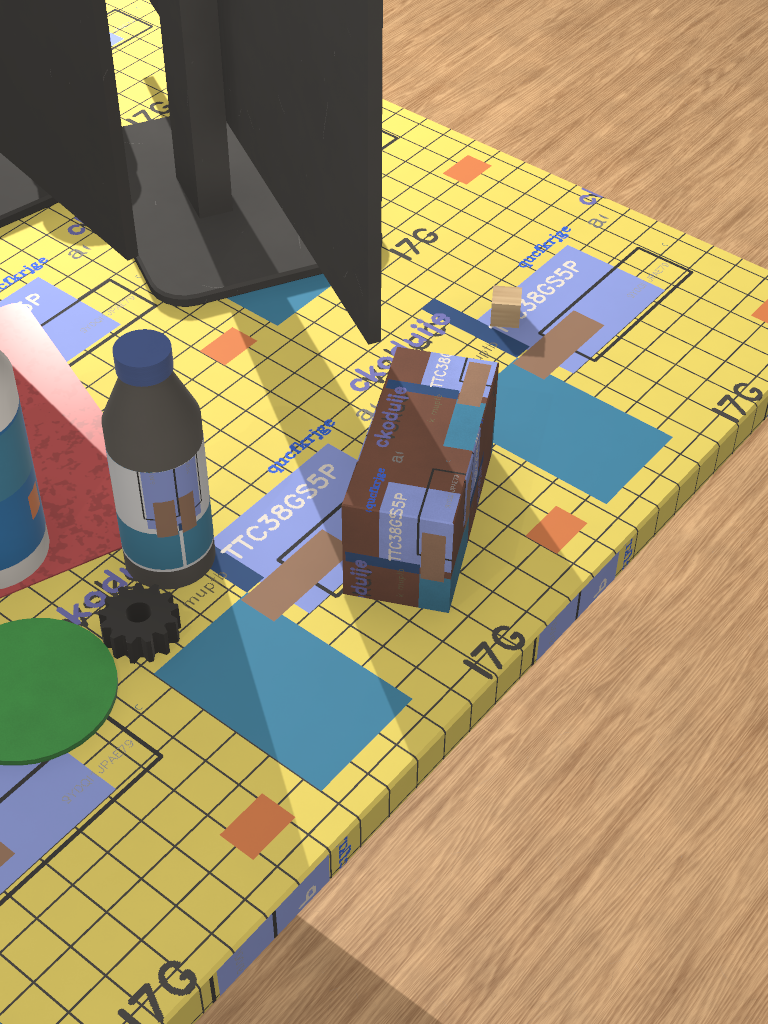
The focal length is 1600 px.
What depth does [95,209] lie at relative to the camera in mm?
972

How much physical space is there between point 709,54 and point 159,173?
66.97 inches

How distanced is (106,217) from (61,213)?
210 millimetres

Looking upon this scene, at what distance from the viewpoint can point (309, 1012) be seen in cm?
147.1

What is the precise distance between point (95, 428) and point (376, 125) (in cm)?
28.7

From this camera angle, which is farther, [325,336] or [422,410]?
[325,336]

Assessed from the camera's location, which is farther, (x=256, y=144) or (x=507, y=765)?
(x=507, y=765)

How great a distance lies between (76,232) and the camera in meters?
1.145

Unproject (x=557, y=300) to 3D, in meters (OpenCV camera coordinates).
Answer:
(0.119, -0.145, 1.095)

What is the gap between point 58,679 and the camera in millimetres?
861

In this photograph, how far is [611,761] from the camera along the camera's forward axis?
166.6 centimetres

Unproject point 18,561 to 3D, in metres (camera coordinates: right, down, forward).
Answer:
(-0.206, 0.028, 0.902)

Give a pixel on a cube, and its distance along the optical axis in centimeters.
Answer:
(506, 306), 106.2 centimeters

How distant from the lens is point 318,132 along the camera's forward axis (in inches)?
35.91

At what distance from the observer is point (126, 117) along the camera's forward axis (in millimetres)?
1249

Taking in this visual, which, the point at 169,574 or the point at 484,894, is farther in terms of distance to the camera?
the point at 484,894

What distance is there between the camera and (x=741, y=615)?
1804mm

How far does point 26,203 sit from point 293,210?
0.823ft

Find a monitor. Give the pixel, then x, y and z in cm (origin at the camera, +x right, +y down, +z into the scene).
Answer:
[293, 135], at (-5.4, -22.6, 96.0)
